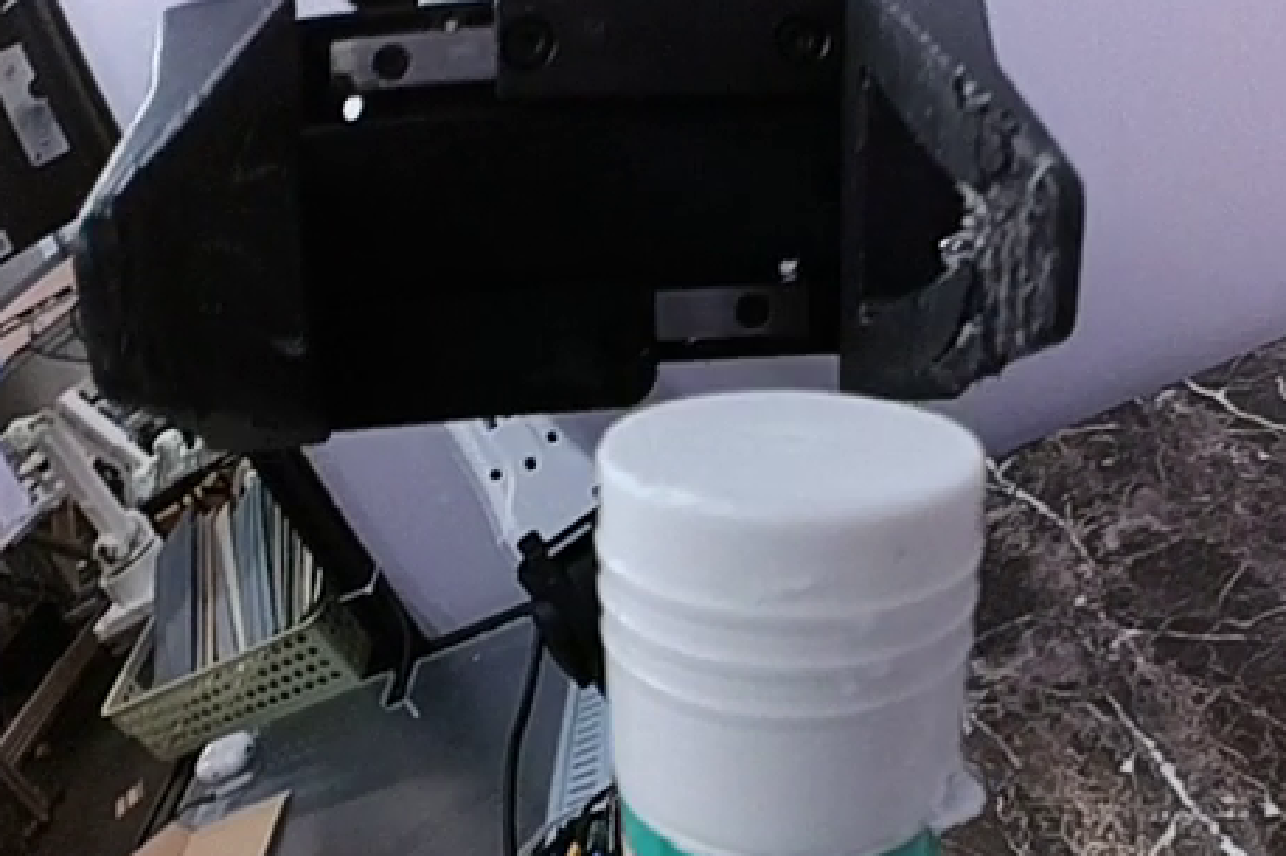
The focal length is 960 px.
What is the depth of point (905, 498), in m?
0.05
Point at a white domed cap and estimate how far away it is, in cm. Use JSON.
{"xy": [773, 506], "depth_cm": 5.0}
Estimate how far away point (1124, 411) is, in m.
0.65
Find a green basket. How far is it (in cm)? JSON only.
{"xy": [304, 666], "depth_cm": 72.8}
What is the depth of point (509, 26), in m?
0.13
